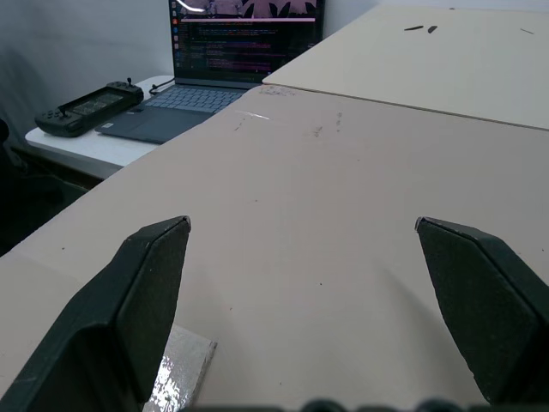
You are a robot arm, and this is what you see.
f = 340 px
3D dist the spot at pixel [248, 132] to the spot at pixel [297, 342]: 166 millimeters
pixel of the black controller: [90, 107]
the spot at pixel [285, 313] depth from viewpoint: 125 millimeters
